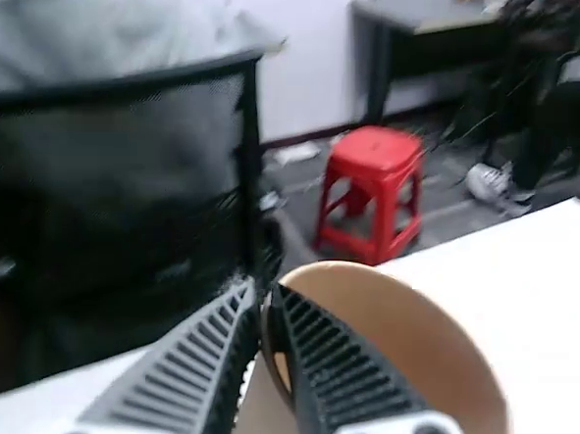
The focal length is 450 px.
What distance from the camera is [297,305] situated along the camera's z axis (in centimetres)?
11.1

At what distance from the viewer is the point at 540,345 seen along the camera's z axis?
19.40 inches

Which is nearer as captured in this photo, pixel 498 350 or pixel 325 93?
pixel 498 350

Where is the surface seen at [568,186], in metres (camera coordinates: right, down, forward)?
(1.149, -0.126, 1.880)

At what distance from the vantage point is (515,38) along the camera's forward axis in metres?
1.777

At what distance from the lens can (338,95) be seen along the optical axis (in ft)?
7.465

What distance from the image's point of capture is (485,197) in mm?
1836

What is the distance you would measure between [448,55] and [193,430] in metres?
2.328

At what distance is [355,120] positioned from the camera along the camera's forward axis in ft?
7.865

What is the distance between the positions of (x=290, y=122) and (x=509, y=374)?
1.922 meters

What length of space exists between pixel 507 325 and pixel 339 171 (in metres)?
0.922

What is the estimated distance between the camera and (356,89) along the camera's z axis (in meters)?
2.294

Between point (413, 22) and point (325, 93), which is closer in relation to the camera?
point (413, 22)

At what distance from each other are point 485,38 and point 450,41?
0.622 feet

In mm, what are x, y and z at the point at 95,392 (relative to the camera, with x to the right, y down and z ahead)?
(-193, 175, 445)

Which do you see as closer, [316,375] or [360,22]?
[316,375]

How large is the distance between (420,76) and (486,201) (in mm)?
704

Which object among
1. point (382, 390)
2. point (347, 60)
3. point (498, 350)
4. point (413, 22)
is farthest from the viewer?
point (347, 60)

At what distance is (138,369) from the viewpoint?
89mm

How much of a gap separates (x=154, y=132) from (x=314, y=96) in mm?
1740

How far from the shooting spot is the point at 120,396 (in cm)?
8.3

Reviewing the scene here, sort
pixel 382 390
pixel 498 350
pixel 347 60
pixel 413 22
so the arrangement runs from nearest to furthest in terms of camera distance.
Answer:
pixel 382 390 < pixel 498 350 < pixel 413 22 < pixel 347 60

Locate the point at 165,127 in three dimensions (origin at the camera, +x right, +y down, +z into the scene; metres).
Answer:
(-0.168, -0.120, 0.593)
